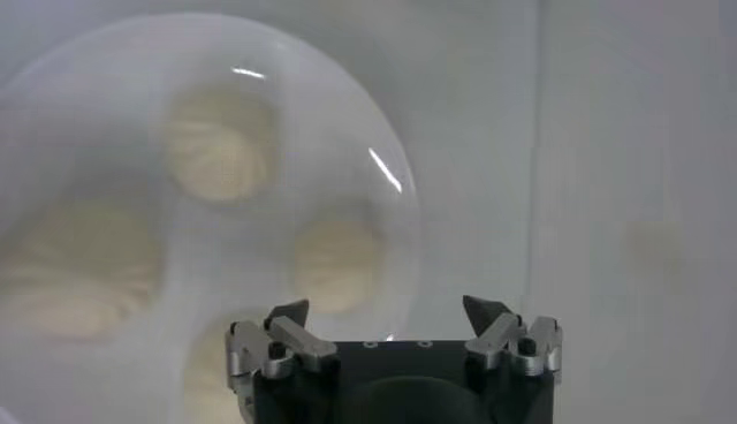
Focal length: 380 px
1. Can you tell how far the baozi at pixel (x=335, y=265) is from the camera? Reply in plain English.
Measured from the camera, the baozi at pixel (x=335, y=265) is 330 mm away.
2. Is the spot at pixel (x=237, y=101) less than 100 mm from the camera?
no
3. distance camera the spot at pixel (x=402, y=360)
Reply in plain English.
The distance from the camera to the spot at pixel (x=402, y=360) is 152 mm.
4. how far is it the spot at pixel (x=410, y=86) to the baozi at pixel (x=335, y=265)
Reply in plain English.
The 3D distance between the spot at pixel (x=410, y=86) and the baozi at pixel (x=335, y=265) comes to 195 mm.
